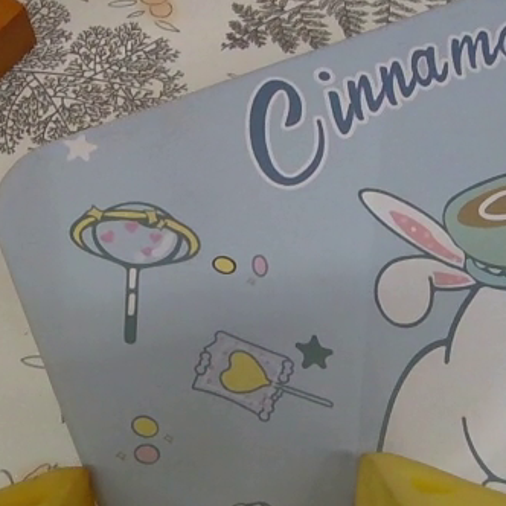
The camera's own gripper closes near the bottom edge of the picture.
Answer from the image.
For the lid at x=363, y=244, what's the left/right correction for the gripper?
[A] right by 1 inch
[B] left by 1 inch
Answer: [A] right by 1 inch
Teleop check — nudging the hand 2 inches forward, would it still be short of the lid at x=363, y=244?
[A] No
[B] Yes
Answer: [A] No
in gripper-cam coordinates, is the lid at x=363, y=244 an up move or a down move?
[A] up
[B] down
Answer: [A] up
